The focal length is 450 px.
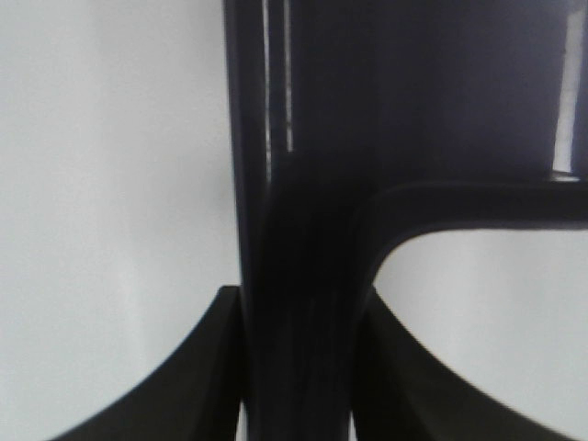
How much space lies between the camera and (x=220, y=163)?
0.186 m

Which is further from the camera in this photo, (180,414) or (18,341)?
(18,341)

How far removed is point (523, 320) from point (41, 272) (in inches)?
8.48

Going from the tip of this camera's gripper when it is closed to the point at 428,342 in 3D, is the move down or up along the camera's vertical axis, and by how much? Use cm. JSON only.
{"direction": "down", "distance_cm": 3.4}

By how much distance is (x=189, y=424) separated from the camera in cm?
6.3

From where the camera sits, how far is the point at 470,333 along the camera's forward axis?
8.37 inches

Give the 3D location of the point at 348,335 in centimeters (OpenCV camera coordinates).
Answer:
(1.3, 3.2, 10.9)

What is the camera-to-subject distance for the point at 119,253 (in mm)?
193

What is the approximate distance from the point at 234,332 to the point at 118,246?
115mm

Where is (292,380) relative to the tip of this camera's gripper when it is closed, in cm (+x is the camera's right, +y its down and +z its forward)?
(0.0, 1.8, 0.5)

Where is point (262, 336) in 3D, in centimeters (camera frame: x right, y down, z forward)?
(-0.8, 3.8, 12.5)

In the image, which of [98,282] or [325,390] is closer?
[325,390]

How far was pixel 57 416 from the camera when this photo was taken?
21.1 cm

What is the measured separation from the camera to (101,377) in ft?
0.679

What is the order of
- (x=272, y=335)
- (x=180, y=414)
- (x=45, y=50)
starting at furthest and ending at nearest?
(x=45, y=50), (x=272, y=335), (x=180, y=414)

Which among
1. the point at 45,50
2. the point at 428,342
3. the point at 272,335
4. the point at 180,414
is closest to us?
the point at 180,414

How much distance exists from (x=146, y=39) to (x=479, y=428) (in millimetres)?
164

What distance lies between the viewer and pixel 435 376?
0.254ft

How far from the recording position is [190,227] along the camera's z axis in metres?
0.192

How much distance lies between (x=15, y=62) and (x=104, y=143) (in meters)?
0.042

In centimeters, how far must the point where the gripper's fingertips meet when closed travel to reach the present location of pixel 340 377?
2.1

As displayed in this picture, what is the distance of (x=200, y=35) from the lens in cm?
17.3

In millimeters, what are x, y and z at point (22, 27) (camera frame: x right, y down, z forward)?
(-99, -64, 168)

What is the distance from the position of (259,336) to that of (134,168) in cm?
9.5

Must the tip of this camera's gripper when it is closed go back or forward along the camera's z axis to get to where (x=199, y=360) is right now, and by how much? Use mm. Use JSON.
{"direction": "back", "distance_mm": 38}

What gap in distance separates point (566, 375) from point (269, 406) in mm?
170
